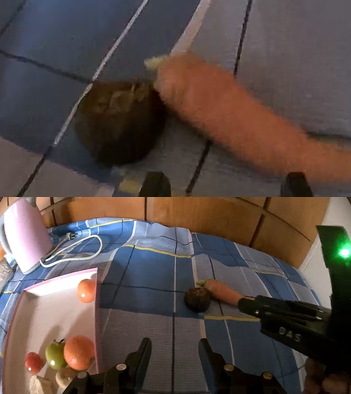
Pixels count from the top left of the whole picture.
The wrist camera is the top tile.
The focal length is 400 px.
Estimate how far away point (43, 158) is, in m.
0.18
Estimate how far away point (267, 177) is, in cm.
16.8
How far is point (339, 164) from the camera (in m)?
0.15
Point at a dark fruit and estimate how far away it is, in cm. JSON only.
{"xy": [120, 121], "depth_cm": 17.2}
